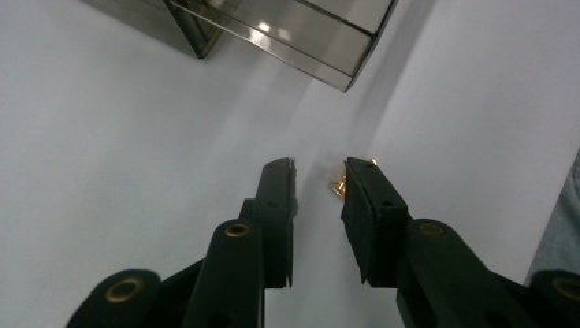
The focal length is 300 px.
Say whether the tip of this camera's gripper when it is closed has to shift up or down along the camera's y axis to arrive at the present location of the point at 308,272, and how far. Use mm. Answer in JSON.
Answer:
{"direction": "down", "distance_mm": 41}

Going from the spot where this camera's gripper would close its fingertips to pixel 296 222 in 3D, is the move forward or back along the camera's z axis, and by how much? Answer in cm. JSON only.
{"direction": "forward", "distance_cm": 2.4}

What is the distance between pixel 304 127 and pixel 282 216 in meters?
0.080

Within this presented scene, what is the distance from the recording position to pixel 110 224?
0.138 m

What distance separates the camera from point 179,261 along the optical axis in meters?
0.134

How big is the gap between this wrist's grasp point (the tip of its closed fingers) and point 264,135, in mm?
43

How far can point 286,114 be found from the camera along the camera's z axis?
146mm

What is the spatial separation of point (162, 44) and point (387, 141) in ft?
0.411

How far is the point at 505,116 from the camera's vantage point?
145 mm

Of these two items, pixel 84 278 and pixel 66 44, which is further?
pixel 66 44

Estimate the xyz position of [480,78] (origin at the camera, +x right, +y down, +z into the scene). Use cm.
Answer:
(9.6, -4.3, 14.9)

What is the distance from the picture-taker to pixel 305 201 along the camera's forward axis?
13.9cm

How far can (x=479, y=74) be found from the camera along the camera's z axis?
149mm

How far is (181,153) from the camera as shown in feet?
0.470

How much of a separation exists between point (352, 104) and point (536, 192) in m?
0.096

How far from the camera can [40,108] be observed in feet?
0.486

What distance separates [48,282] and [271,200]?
12.7cm

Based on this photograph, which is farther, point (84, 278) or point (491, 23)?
point (491, 23)

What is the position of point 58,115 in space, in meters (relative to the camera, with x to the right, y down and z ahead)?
(-0.116, -0.024, 0.147)

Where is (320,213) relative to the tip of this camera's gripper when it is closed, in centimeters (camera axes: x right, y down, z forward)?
(0.5, 1.6, 2.4)

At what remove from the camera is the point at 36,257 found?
13.5cm

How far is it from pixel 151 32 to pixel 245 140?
0.073 metres

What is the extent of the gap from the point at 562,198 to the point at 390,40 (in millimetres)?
111

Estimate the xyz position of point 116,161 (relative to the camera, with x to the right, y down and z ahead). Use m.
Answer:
(-0.084, -0.001, 0.143)
